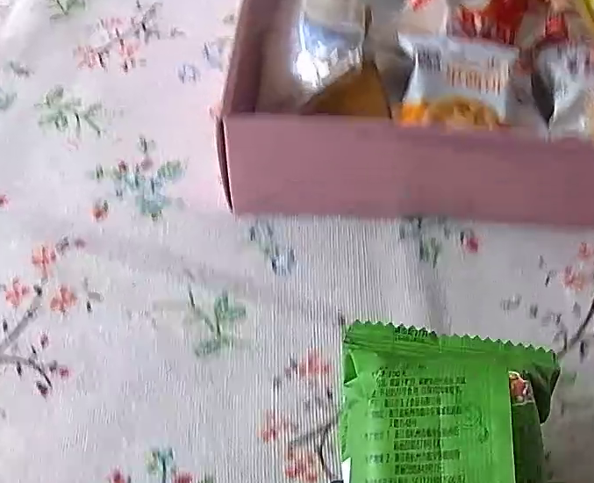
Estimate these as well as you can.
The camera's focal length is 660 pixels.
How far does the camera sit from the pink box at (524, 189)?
About 21.9 cm
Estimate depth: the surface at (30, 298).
About 21.5 cm
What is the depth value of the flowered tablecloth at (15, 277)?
About 22.0 cm
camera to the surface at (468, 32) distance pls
About 25.7 cm
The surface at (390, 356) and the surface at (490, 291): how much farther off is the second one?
About 7.9 cm
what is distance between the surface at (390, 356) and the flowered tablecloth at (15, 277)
About 14.8 cm
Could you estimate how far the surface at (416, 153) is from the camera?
About 20.8 cm
